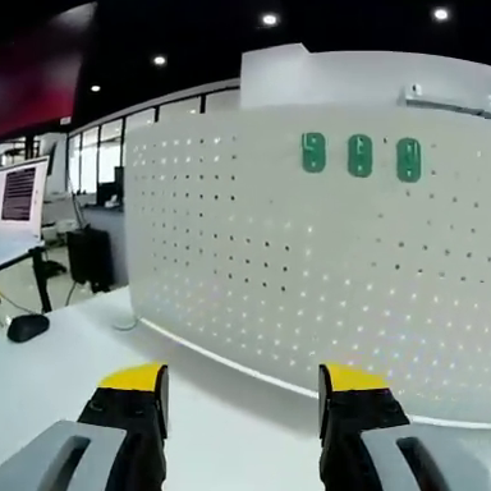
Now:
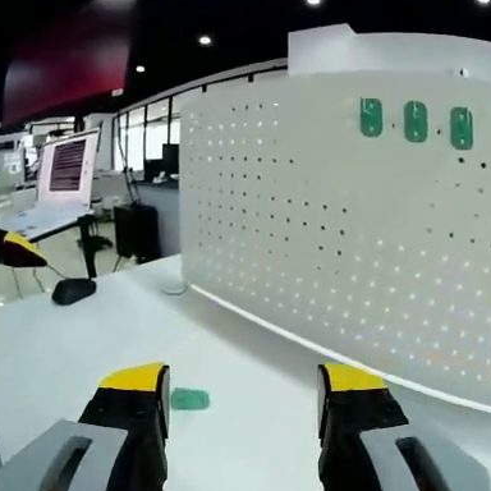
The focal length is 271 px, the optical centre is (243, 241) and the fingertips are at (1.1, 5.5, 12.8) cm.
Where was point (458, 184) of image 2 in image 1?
[405, 217]
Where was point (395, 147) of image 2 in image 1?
[339, 182]
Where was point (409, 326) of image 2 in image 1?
[359, 356]
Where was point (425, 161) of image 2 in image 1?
[370, 195]
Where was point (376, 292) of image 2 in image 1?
[323, 326]
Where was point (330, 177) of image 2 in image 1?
[273, 212]
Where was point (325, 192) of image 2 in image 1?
[267, 228]
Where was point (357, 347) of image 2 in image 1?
[308, 378]
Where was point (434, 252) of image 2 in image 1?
[380, 285]
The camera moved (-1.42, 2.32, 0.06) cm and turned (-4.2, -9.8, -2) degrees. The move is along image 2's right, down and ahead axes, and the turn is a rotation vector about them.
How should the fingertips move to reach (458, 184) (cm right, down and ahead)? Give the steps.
Match in image 1: (405, 217)
Lens distortion: too large to triangulate
Depth ≈ 20.3 cm
Right of the camera ≈ 21.5 cm
Down from the camera ≈ -5.7 cm
From the fingertips = (right, down, depth) − fingertips = (21.5, -5.7, 20.3) − (1.1, 5.5, 12.8) = (20.4, -11.2, 7.5) cm
Between the fingers? no
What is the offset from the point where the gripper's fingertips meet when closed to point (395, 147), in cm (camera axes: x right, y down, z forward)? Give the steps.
Match in image 1: (339, 182)
Lens distortion: too large to triangulate
Depth ≈ 24.0 cm
Right of the camera ≈ 16.0 cm
Down from the camera ≈ -9.9 cm
From the fingertips = (right, down, depth) − fingertips = (16.0, -9.9, 24.0) − (1.1, 5.5, 12.8) = (14.9, -15.4, 11.2) cm
Between the fingers? no
